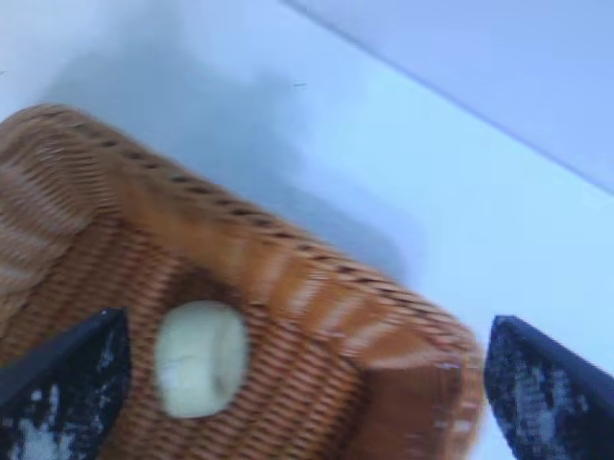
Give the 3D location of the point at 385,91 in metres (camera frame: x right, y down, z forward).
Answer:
(0.052, -0.089, 0.344)

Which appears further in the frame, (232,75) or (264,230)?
(232,75)

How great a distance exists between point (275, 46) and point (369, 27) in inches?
2.62

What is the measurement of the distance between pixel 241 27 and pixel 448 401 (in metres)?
0.275

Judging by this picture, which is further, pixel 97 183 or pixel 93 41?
pixel 93 41

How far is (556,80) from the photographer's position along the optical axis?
0.953ft

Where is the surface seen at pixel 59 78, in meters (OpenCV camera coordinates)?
(-0.169, -0.095, 0.333)

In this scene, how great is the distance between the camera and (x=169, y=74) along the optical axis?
0.338 meters

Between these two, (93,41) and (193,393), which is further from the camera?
(93,41)

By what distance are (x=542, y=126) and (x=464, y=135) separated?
0.162ft

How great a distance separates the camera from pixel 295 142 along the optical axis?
332mm

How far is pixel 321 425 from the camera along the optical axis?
0.286m

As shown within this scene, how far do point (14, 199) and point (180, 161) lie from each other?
0.336ft

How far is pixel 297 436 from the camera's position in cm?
28.4

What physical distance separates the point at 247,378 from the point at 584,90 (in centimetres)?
25.7

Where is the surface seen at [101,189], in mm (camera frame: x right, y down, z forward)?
(-116, -17, 275)

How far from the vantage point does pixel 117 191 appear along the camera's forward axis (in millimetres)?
271

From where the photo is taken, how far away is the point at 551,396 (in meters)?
0.095

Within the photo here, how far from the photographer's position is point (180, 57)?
342 millimetres

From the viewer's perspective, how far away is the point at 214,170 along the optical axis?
0.324m

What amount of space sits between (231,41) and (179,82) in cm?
4.7
